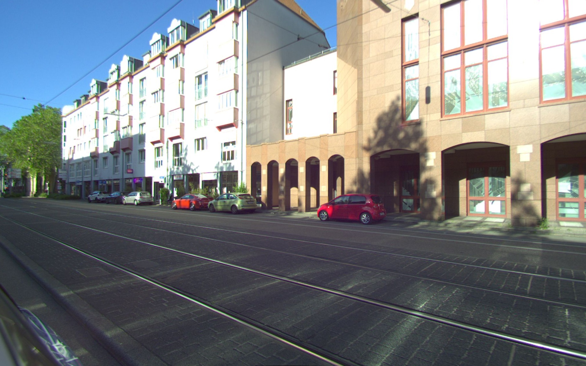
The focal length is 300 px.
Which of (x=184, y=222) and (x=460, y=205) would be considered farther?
(x=460, y=205)

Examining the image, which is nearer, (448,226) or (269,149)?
(448,226)

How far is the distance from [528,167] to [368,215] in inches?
264

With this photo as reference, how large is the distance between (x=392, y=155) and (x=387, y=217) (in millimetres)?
5134

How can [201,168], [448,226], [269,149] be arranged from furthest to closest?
[201,168]
[269,149]
[448,226]

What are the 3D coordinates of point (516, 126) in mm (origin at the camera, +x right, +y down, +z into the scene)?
(9460, -2235, 12642)

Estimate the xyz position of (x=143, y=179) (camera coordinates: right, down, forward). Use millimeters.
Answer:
(-17387, -313, 36633)

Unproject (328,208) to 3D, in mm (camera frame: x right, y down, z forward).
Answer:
(2077, 1340, 15923)

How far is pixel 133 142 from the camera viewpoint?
3849 centimetres

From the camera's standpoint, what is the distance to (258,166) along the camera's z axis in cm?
2518

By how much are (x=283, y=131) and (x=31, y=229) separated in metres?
20.3

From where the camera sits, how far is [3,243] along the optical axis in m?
7.22

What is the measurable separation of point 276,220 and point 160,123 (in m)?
24.3

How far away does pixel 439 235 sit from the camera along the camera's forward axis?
32.6 ft

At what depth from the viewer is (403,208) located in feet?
62.6

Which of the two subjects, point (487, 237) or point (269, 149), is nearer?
point (487, 237)

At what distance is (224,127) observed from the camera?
2598cm

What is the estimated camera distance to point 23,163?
6618cm

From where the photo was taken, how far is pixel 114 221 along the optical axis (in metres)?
11.8

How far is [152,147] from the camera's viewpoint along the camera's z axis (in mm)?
34999

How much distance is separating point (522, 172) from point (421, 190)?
161 inches

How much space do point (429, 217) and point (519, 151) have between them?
453 centimetres

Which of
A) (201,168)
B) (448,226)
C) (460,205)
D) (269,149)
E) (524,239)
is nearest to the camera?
(524,239)
